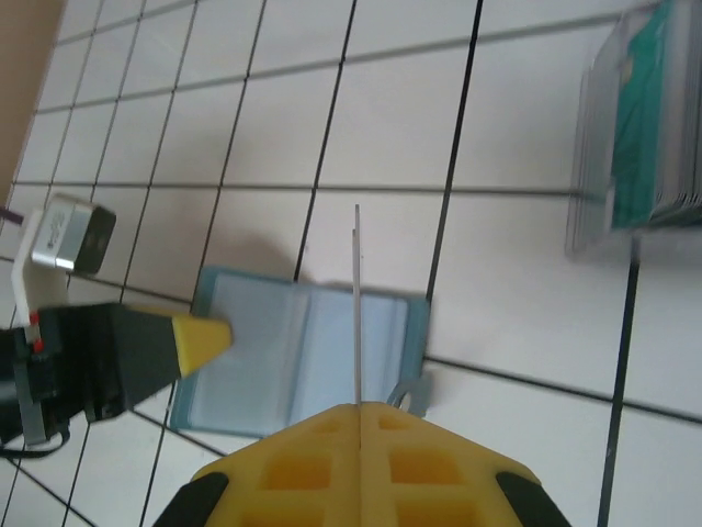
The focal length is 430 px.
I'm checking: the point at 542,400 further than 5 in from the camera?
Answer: Yes
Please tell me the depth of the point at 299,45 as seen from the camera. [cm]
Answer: About 35.1 cm
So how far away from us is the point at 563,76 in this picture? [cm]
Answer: About 24.0 cm
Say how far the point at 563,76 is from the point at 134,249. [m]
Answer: About 0.377 m
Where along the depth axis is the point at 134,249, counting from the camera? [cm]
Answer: About 41.0 cm
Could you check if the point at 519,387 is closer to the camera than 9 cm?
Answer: No
